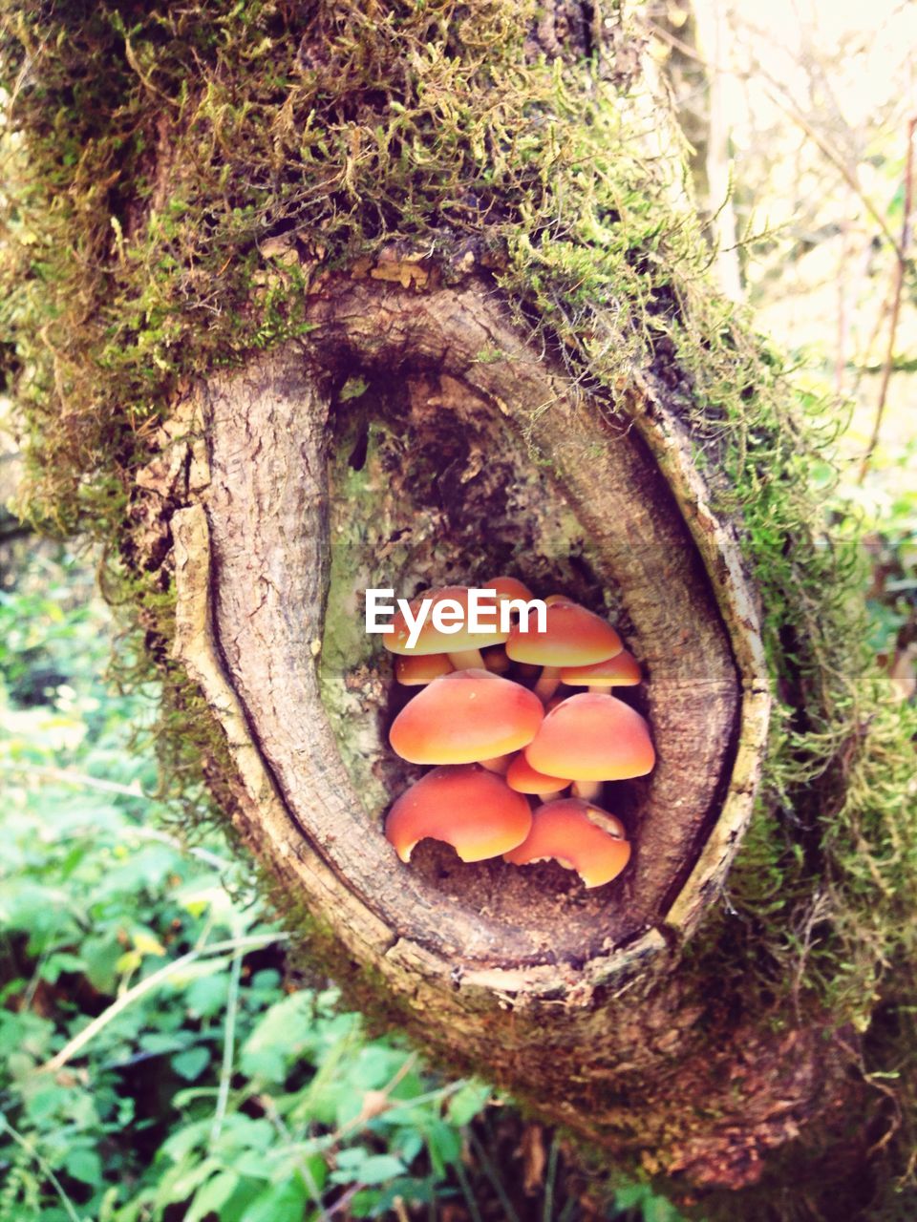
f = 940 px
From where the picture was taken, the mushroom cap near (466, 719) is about 9.5 inches away.
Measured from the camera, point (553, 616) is 9.6 inches away.
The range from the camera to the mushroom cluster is 9.7 inches.
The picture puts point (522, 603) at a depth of 9.9 inches.
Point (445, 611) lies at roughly 9.7 inches from the camera.
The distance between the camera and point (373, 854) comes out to 9.3 inches.
